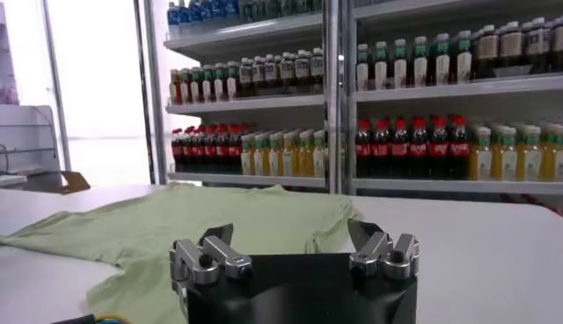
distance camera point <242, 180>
Roughly 55.3 in
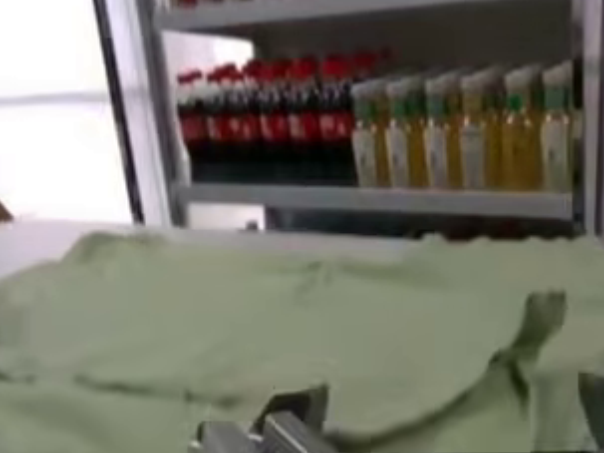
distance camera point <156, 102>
Roughly 93.7 in
